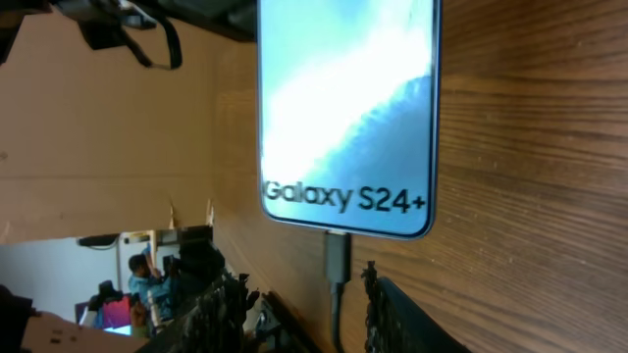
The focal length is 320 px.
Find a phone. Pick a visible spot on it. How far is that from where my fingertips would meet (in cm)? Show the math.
Where the fingertips would meet: pixel (310, 292), depth ≈ 9.5 cm
Phone: pixel (349, 50), depth ≈ 11.8 cm
Forward = object depth - fingertip depth = 11.8 - 9.5 = 2.3 cm
Right of the fingertips ≈ 1.5 cm
Down from the fingertips ≈ -8.1 cm
Total distance = sqrt(forward^2 + right^2 + down^2) = sqrt(2.3^2 + 1.5^2 + (-8.1)^2) = 8.6 cm
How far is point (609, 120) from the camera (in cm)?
18.1
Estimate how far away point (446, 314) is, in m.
0.28
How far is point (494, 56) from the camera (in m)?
0.23
